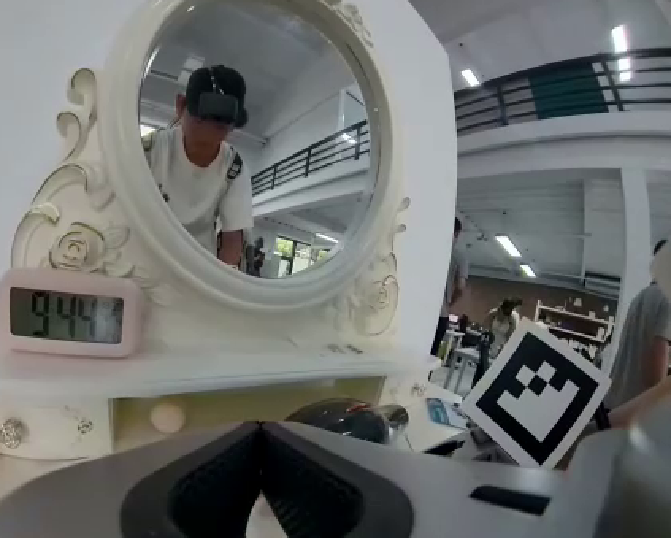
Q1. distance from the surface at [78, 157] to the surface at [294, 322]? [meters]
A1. Approx. 0.378m

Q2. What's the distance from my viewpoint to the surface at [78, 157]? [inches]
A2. Approx. 6.3in

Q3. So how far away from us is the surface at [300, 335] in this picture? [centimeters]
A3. Approx. 39.0cm

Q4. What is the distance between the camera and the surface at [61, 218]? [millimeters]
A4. Approx. 153mm

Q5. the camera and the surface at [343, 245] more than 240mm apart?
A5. Yep

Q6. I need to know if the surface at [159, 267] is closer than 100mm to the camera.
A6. Nope

